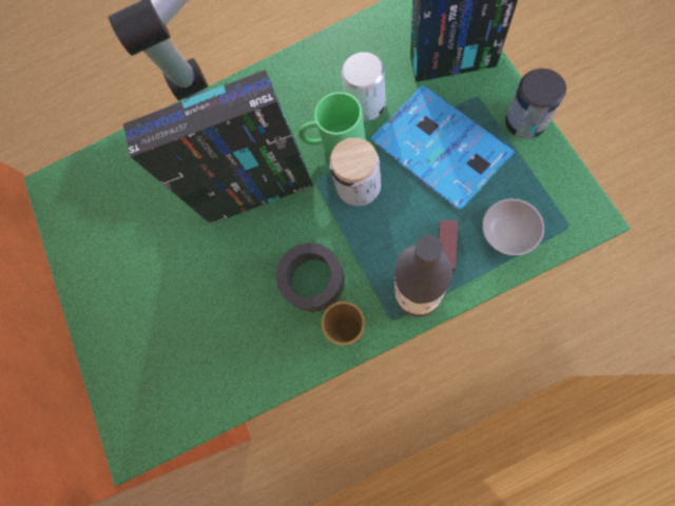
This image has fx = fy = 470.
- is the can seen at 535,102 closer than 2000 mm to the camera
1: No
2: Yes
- 2
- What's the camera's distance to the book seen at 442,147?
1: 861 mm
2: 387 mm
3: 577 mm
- 1
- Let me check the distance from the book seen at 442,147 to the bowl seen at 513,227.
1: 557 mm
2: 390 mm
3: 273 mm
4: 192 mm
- 4
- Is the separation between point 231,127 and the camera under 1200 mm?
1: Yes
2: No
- 1
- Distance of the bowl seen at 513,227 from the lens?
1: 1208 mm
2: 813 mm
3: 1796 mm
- 2
